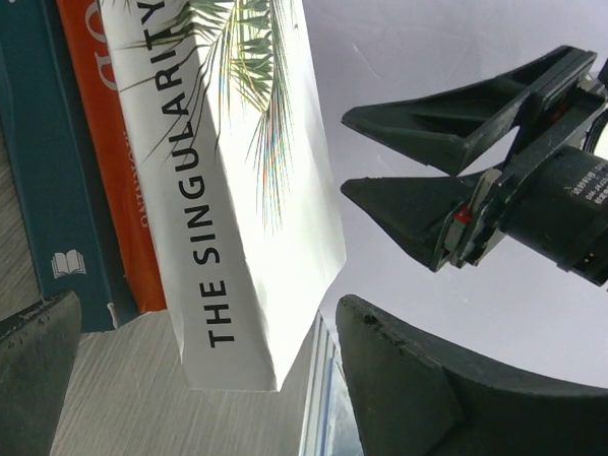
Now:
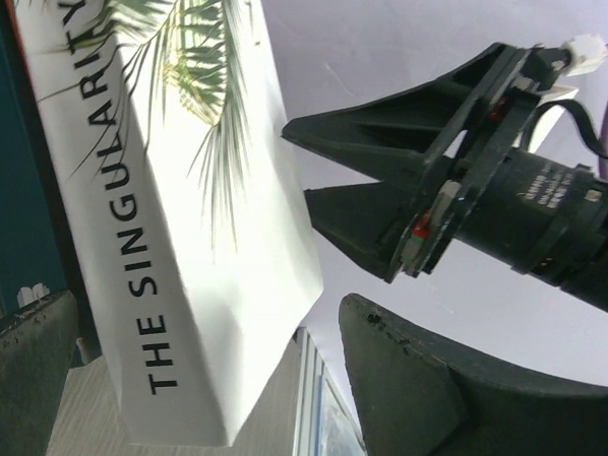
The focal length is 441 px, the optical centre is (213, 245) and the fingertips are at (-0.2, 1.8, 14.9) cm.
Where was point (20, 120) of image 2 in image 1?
[62, 95]
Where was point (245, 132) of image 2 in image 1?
[288, 117]
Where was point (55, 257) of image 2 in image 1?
[90, 227]
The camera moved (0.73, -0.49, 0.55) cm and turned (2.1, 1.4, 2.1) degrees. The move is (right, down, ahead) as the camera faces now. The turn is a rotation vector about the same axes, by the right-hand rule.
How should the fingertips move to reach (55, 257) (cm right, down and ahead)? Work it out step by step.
Match in image 1: (90, 227)
Lens distortion: small
With the camera's turn undone = (90, 227) rotated by (-2.1, -1.4, -2.1) degrees = (78, 248)
Shift in x = 78 − 55 = 23 px
Pixels from centre = 78 − 213 = -135 px
Depth = (focal length × move right − pixels from centre × move ahead) / shift = (441 × 0.73 − (-135) × 0.55) / 23 = (321.93 − (-74.25)) / 23 = 396.18 / 23 = 17.2 cm
Right of the camera = (x − centre x) × depth / focal length = (55 − 213) × 17.2 / 441 = -6.2 cm
Down from the camera = (y − centre y) × depth / focal length = (257 − 245) × 17.2 / 441 = 0.5 cm
From the fingertips = (right, down, depth) − fingertips = (-6.2, 0.5, 17.2) − (-0.2, 1.8, 14.9) = (-6.0, -1.3, 2.3) cm
Between the fingers? no
